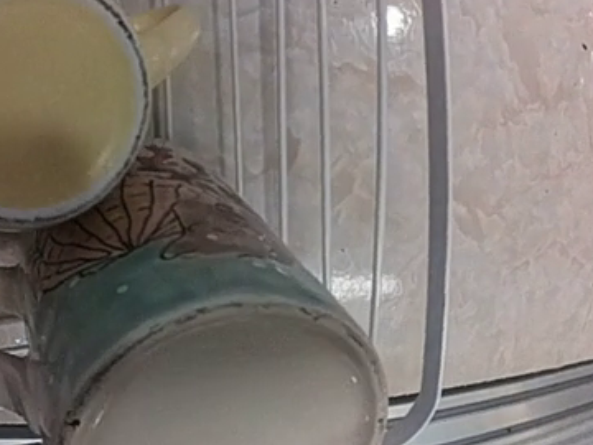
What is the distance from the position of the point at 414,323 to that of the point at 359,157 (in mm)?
110

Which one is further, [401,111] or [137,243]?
[401,111]

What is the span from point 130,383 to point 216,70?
18.3 centimetres

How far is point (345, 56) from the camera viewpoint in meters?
0.281

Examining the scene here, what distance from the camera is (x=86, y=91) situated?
11.7 centimetres

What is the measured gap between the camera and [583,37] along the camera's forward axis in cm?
35.7

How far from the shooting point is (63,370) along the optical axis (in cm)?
10.3

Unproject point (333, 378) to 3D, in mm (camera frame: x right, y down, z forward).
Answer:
(8, 32, 117)

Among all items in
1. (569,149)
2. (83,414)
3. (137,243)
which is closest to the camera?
(83,414)

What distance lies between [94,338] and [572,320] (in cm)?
40.8

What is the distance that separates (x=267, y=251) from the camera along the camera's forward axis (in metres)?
0.126

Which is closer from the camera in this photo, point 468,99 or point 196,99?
point 196,99

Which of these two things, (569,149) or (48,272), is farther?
(569,149)

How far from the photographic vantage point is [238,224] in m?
0.136

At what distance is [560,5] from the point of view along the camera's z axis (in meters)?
0.341

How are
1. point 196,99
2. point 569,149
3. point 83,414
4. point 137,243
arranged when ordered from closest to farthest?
point 83,414 < point 137,243 < point 196,99 < point 569,149

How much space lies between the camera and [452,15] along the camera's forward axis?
0.996ft

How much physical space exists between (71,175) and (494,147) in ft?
0.909

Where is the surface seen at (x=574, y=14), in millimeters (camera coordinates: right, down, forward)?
(190, -139, 348)

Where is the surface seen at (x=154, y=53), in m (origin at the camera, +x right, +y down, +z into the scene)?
(-0.038, -0.045, 0.148)

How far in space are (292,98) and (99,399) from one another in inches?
7.89

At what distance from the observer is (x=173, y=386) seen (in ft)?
0.339
